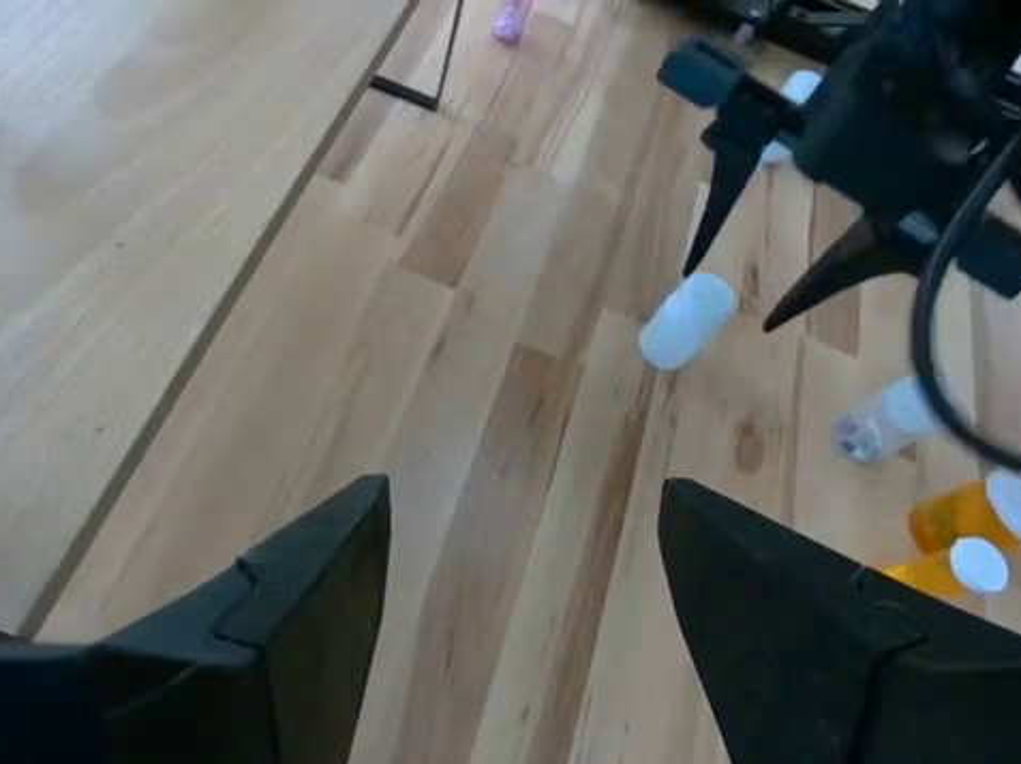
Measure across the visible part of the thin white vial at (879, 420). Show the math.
Real span: about 3.2 cm
Edges: (869, 401), (895, 450)
Span in the image = sqrt((895 - 869)^2 + (450 - 401)^2) = 55 px
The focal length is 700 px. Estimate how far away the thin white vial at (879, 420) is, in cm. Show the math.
Distance from the camera = focal length * real span / span in the image = 700 * 3.2 / 55 = 40.7 cm
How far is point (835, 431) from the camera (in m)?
0.434
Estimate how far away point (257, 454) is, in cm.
35.2
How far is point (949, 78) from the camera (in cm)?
26.9
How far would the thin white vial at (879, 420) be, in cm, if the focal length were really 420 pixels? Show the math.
Distance from the camera = focal length * real span / span in the image = 420 * 3.2 / 55 = 24.4 cm
